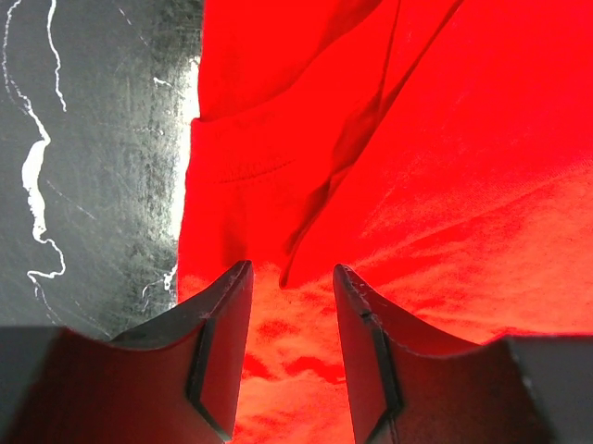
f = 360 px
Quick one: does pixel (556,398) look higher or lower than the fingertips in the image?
lower
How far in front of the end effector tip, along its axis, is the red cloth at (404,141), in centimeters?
3.2
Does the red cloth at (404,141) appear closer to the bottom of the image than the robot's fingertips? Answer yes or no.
no
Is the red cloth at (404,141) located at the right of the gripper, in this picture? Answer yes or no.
yes
